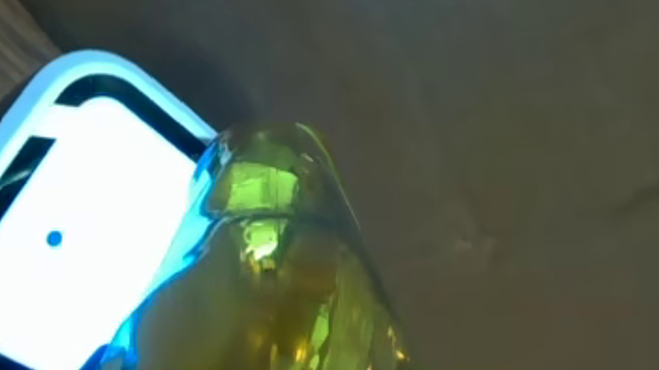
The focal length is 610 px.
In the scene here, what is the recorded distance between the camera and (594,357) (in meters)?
0.293

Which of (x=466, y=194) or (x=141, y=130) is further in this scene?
(x=466, y=194)

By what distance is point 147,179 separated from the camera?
0.576ft

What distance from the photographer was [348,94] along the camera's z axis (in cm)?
24.6

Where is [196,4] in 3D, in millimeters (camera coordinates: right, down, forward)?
(-54, -73, 239)

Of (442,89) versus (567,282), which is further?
(567,282)

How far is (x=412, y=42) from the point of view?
22.4cm

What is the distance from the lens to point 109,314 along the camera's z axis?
165 millimetres

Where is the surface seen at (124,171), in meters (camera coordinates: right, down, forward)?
(-0.059, -0.004, 0.171)

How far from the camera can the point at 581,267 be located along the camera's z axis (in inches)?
10.37

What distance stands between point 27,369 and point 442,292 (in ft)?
0.644

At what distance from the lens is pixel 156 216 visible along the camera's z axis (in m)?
0.176

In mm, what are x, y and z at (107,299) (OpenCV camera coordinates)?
(-62, 32, 165)

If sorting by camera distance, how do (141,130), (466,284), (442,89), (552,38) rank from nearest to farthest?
1. (141,130)
2. (552,38)
3. (442,89)
4. (466,284)

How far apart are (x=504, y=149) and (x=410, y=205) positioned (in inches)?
1.97

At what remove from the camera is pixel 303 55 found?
24.0cm

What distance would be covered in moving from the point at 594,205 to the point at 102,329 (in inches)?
7.23

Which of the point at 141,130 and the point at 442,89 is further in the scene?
the point at 442,89

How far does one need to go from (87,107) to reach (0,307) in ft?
0.191

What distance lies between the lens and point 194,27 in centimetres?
24.5

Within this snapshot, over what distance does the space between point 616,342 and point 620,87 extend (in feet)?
0.420

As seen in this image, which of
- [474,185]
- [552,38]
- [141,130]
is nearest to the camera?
[141,130]

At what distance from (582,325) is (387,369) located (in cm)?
22.0
